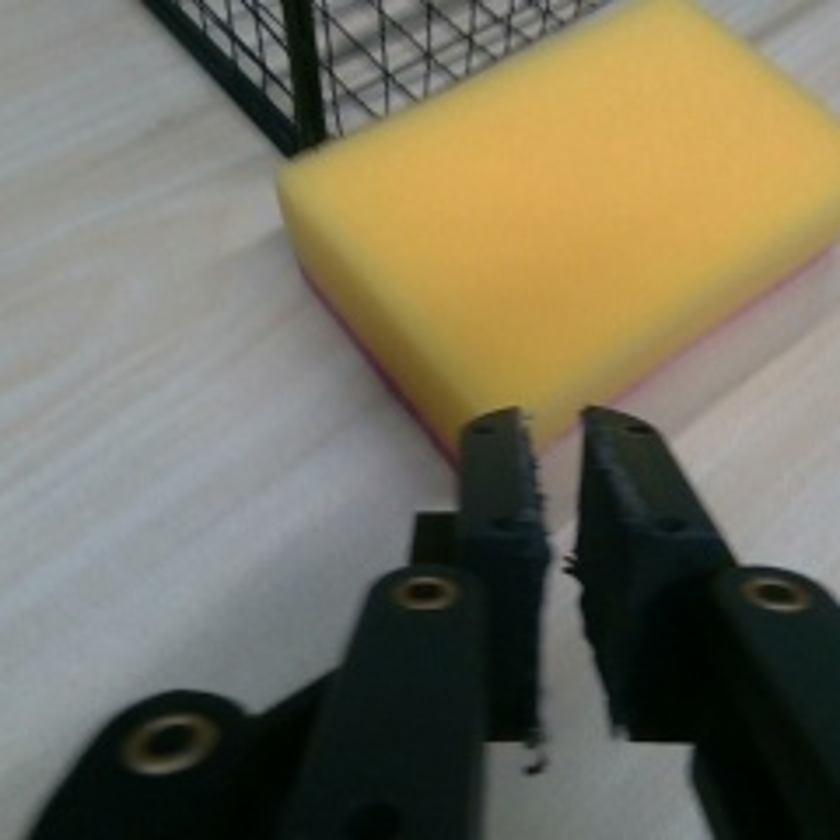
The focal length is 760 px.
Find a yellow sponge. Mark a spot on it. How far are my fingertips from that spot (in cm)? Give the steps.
Where the fingertips would meet: at (551, 470), depth ≈ 11.4 cm
Yellow sponge: at (554, 218), depth ≈ 14.7 cm
Ahead = object depth - fingertip depth = 14.7 - 11.4 = 3.3 cm
Right of the fingertips ≈ 0.4 cm
Down from the fingertips ≈ -4.6 cm
Straight-line distance = √(ahead² + right² + down²) = √(3.3² + 0.4² + (-4.6)²) = 5.7 cm
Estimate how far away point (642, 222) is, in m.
0.148
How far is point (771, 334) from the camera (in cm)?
17.3
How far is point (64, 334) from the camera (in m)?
0.161
